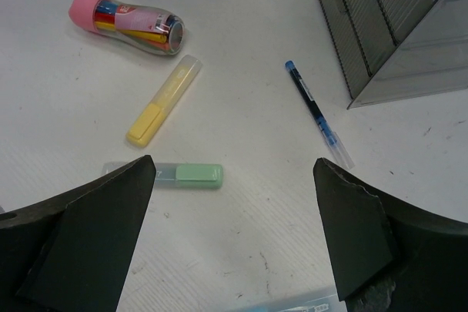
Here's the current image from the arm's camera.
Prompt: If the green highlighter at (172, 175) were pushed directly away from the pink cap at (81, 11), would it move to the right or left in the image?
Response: right

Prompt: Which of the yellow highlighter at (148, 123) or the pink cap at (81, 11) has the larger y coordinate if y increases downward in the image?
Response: the yellow highlighter

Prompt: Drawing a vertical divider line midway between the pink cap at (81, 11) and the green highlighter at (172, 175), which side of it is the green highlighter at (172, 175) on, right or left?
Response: right

